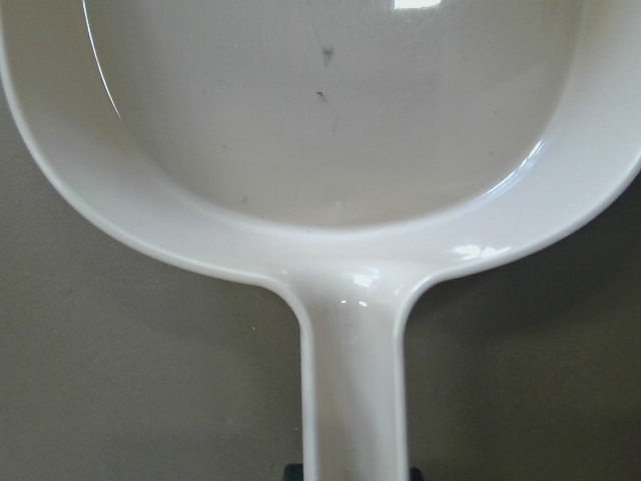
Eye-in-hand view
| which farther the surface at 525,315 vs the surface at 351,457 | The surface at 525,315. |
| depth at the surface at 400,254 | 0.162 meters. |
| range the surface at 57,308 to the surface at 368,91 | 0.166 meters. |
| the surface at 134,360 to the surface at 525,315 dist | 0.173 meters. |
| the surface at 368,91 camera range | 0.188 meters. |
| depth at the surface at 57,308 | 0.209 meters. |
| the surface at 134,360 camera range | 0.209 meters. |
